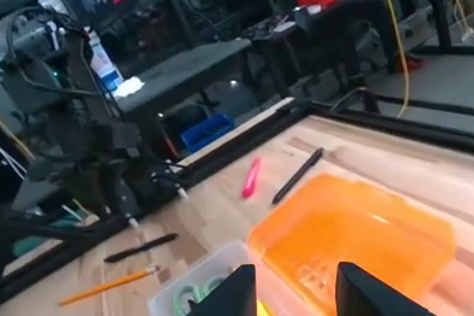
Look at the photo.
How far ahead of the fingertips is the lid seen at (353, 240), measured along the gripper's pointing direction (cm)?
About 28.9 cm along the axis.
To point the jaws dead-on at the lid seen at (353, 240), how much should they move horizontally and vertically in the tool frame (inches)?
Move the gripper 3.7 in right and 4.8 in down.
